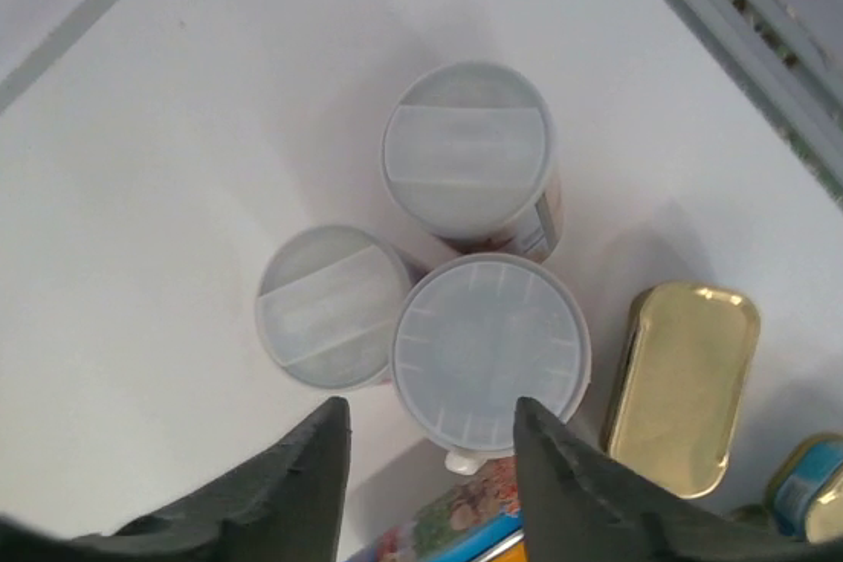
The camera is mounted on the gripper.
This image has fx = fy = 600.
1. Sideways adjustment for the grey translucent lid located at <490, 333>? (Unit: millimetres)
Right: 20 mm
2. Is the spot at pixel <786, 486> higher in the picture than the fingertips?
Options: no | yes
no
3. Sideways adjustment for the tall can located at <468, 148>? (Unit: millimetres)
Right: 14 mm
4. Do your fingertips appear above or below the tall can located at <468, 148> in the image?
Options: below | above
below
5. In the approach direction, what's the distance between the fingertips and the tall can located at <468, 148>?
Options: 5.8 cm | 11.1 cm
11.1 cm
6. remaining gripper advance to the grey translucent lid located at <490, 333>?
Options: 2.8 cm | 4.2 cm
4.2 cm
